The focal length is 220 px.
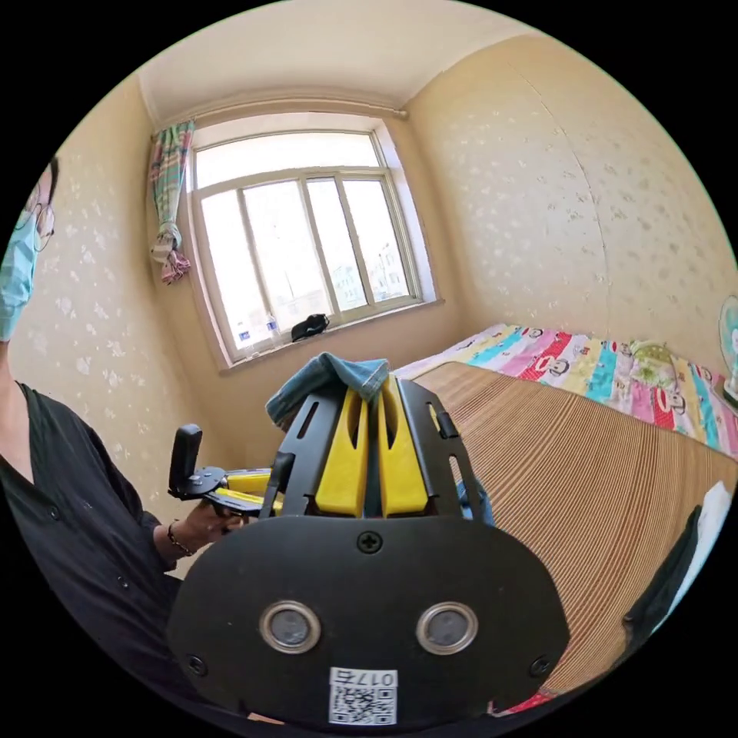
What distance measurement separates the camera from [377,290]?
172.8 cm

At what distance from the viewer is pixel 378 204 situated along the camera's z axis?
5.096ft

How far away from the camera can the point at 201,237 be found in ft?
3.237

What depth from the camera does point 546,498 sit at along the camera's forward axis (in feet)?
1.149

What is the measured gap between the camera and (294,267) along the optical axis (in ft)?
4.527

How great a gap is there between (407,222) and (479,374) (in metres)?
1.496

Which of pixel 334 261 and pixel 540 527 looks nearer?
pixel 540 527

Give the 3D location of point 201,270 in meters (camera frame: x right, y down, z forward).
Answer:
(-1.106, -0.688, 1.035)

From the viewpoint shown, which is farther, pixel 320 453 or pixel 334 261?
pixel 334 261

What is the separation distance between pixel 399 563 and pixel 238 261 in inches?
66.51

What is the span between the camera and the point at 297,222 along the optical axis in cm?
130.1

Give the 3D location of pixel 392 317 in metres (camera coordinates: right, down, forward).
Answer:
(0.154, -0.446, 1.576)

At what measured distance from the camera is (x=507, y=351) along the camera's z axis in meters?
1.071

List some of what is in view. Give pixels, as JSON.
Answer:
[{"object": "window", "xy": [304, 247]}]

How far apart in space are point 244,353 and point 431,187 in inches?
82.46

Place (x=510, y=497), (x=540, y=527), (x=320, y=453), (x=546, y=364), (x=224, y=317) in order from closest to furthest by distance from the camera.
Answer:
(x=320, y=453) < (x=540, y=527) < (x=510, y=497) < (x=546, y=364) < (x=224, y=317)

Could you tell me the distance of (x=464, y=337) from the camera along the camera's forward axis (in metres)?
1.876

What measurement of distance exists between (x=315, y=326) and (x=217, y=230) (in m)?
1.016
